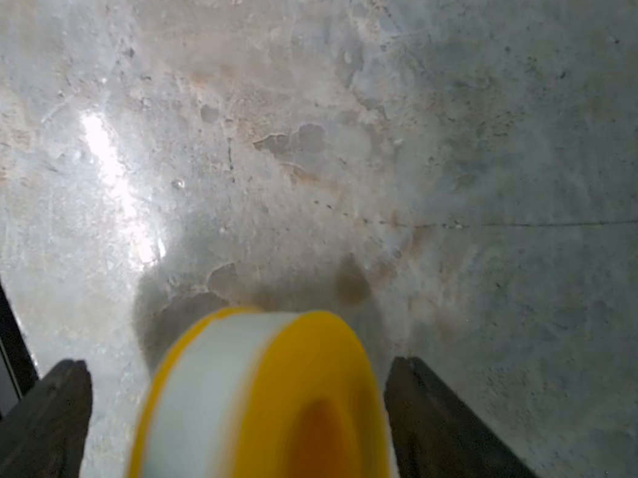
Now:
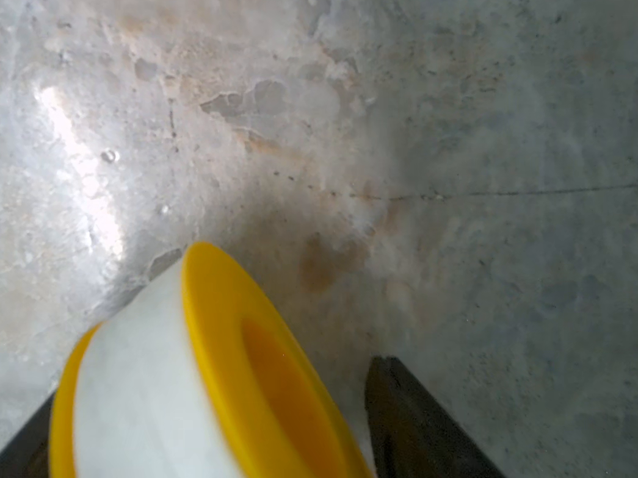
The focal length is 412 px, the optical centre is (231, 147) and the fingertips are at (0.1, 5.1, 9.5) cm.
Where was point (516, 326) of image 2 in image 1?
[531, 344]
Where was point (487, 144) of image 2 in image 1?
[501, 181]
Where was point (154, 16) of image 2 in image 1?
[218, 71]
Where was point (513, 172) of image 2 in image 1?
[525, 206]
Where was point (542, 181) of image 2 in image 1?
[552, 215]
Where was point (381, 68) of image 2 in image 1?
[406, 115]
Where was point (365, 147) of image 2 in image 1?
[393, 182]
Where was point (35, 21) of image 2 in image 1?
[122, 74]
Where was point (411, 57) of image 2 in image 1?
[433, 106]
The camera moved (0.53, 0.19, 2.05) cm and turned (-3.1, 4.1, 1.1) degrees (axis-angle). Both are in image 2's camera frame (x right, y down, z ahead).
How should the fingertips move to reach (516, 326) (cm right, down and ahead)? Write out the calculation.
Match in image 1: (531, 344)
Lens distortion: small
With the camera's turn undone = (531, 344) rotated by (3.1, -4.1, -1.1) degrees = (485, 304)
Shift in x = 485 − 516 = -31 px
Pixels from centre = 485 − 231 = 254 px
Depth = (focal length × move right − pixels from centre × move ahead) ÷ shift = (412 × 0.53 − 254 × 2.05) ÷ (-31) = (218.36 − 520.7) ÷ (-31) = -302.34 ÷ (-31) = 9.8 cm
Right of the camera ≈ 6.8 cm
Down from the camera ≈ 4.0 cm
From the fingertips = (right, down, depth) − fingertips = (6.8, 4.0, 9.8) − (0.1, 5.1, 9.5) = (6.7, -1.1, 0.3) cm
Between the fingers? no
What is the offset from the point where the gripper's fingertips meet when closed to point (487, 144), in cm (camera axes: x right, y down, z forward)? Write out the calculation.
Match in image 1: (501, 181)
Lens distortion: small
With the camera's turn undone = (501, 181) rotated by (3.1, -4.1, -1.1) degrees = (460, 153)
Shift in x = 460 − 487 = -27 px
Pixels from centre = 460 − 231 = 229 px
Depth = (focal length × move right − pixels from centre × move ahead) ÷ shift = (412 × 0.53 − 229 × 2.05) ÷ (-27) = (218.36 − 469.45) ÷ (-27) = -251.09 ÷ (-27) = 9.3 cm
Right of the camera = (x − centre x) × depth ÷ focal length = (487 − 231) × 9.3 ÷ 412 = 5.8 cm
Down from the camera = (y − centre y) × depth ÷ focal length = (144 − 147) × 9.3 ÷ 412 = -0.1 cm
From the fingertips = (right, down, depth) − fingertips = (5.8, -0.1, 9.3) − (0.1, 5.1, 9.5) = (5.7, -5.2, -0.2) cm
Between the fingers? no
